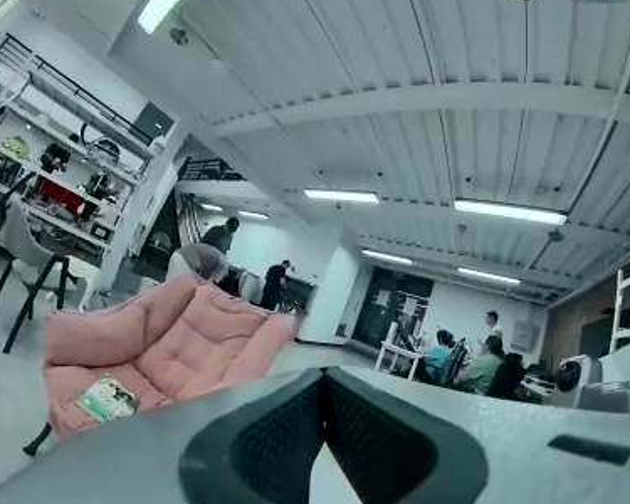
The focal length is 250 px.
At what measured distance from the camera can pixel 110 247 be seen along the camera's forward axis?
99.94 inches

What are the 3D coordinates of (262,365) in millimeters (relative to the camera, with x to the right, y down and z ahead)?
(-181, 395, 835)

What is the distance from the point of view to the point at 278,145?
3457 millimetres

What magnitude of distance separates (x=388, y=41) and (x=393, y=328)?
3402mm

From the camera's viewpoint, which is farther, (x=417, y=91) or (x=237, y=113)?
(x=237, y=113)

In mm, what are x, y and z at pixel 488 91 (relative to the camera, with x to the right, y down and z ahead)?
(1282, -1184, 1466)

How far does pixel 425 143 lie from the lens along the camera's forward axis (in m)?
2.400

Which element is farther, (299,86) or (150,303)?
(299,86)

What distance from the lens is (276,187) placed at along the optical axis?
184.79 inches

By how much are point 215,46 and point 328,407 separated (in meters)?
3.006

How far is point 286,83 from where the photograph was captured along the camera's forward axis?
2.280 m

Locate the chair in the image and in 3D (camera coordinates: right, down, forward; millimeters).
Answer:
(182, 346), at (-539, 389, 937)

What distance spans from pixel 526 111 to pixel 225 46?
2749 mm

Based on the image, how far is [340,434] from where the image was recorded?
0.093 meters

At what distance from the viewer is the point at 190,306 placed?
1.050 metres

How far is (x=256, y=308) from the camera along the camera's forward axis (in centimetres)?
108.6

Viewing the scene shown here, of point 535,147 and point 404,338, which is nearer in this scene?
point 535,147

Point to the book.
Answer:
[106,402]

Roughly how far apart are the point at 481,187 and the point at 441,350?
95.03 inches
